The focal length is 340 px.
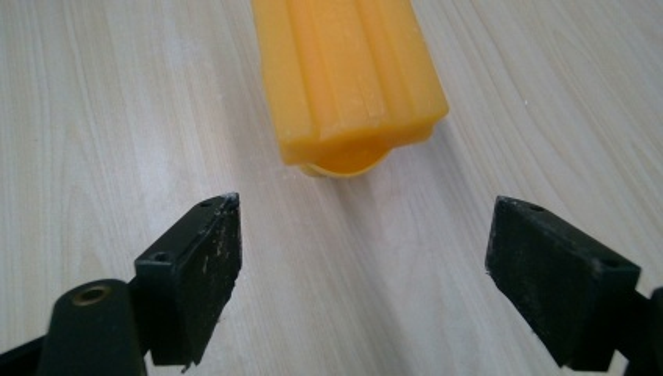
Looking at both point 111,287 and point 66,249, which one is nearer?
point 111,287

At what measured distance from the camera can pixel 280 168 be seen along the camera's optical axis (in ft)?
0.717

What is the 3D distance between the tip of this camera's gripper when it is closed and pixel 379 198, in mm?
106

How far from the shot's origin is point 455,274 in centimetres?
20.4

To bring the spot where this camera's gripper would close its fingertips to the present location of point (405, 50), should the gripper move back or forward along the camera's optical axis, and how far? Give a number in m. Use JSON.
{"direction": "forward", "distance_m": 0.032}

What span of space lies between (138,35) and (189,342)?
249 mm

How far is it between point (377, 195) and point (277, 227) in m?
0.066

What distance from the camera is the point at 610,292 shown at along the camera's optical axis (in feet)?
0.206

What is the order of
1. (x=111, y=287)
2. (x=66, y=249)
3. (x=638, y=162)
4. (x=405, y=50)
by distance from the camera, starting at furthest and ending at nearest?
(x=638, y=162)
(x=66, y=249)
(x=405, y=50)
(x=111, y=287)

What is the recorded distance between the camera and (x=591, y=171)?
0.227 m

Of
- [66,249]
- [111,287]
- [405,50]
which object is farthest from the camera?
[66,249]

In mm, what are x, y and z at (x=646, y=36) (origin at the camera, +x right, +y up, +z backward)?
(242, 116, -260)

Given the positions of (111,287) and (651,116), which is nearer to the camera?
(111,287)

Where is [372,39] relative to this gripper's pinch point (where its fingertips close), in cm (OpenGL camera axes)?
(0.9, 7.0, -3.3)

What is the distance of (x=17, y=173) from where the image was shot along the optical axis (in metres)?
0.210

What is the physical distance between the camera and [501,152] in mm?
227

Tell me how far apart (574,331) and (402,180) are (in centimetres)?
15.5

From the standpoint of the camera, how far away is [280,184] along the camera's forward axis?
0.215 meters

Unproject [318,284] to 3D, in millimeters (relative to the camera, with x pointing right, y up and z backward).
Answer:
(-7, -57, -199)

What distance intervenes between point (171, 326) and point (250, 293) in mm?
135

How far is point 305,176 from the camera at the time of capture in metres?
0.218

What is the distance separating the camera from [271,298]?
0.642 feet

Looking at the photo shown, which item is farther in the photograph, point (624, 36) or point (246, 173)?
point (624, 36)

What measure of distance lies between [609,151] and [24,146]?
1.269 ft

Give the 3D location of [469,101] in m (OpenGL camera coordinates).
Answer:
(0.097, 0.060, -0.237)

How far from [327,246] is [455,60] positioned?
0.534 feet

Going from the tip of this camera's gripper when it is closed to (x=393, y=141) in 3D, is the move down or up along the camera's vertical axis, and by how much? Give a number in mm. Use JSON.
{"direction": "up", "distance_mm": 27}
